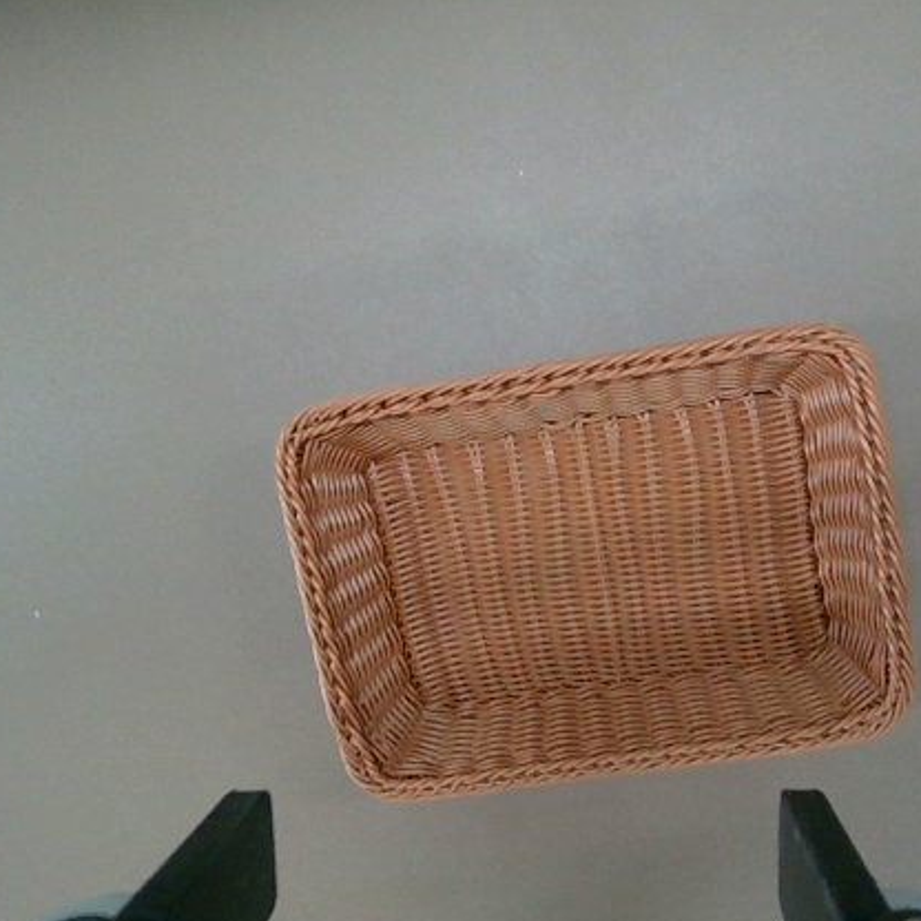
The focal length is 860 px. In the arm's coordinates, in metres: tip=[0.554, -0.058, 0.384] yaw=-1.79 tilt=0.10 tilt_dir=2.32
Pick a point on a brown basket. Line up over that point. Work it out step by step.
Brown basket: pixel (616, 563)
Going straight down, the gripper lands at: (600, 481)
Gap right in the image ≈ 0.010 m
Gap up in the image ≈ -0.053 m
Image right, in the arm's axes = (cos(yaw), sin(yaw)) = (cos(-1.79), sin(-1.79)) = (-0.217, -0.976)
Image up, in the arm's axes = (-sin(yaw), cos(yaw)) = (0.976, -0.217)
Move = gap right * image right + gap up * image up = 0.010 * (-0.217, -0.976) + (-0.053) * (0.976, -0.217) = (-0.054, 0.002) m
Target = tip + move = (0.554, -0.058) + (-0.054, 0.002) = (0.500, -0.056) m
Distance to move = sqrt((-0.054)^2 + 0.002^2) = 0.054 m
Already lined up (within 0.02 m)? 0.054 >= 0.02, so no
